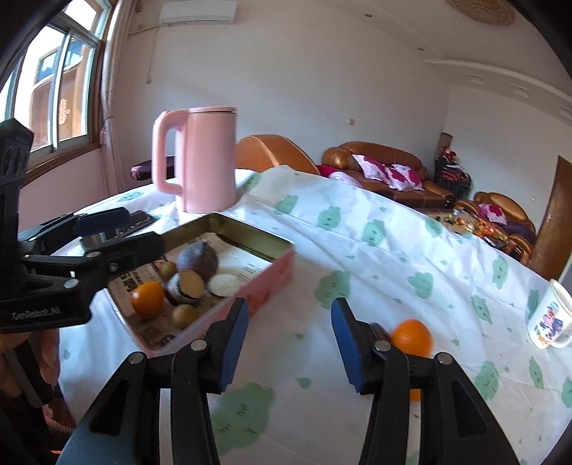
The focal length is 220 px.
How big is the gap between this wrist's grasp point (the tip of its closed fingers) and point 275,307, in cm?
11.2

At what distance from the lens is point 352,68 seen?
210.2cm

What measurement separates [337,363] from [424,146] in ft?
14.383

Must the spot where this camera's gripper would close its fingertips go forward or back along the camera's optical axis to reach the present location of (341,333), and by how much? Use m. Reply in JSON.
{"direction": "back", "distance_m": 0.030}

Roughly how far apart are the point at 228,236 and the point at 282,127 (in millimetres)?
2373

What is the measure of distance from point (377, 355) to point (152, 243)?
0.135m

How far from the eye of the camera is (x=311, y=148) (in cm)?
254.6

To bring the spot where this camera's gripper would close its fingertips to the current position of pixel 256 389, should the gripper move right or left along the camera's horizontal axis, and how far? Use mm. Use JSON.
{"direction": "left", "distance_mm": 28}

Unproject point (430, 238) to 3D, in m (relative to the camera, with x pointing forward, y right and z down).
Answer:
(0.345, 0.261, -0.016)

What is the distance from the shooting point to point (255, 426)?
121 millimetres

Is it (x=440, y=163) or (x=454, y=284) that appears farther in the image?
(x=440, y=163)

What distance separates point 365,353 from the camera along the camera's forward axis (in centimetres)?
7.5

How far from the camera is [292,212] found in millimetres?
445

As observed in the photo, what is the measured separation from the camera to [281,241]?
0.274m

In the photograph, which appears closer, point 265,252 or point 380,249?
point 265,252

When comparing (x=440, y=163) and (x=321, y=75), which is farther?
(x=440, y=163)

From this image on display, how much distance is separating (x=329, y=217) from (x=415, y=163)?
11.257ft

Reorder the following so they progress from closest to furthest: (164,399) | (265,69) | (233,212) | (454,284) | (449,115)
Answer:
(164,399)
(454,284)
(233,212)
(265,69)
(449,115)

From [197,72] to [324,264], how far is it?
95.23 inches

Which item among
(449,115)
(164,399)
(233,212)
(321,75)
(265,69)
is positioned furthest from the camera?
(449,115)

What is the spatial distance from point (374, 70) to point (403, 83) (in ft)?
2.132

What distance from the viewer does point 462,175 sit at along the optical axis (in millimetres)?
2835

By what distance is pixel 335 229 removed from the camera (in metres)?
0.406

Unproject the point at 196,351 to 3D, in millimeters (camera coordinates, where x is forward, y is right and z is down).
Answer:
(71, -35, 40)

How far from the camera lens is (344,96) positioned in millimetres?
2307

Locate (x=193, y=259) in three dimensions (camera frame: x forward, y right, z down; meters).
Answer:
(0.222, -0.103, 0.014)

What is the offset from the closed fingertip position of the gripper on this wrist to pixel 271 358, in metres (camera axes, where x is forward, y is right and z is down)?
(0.050, -0.017, 0.064)
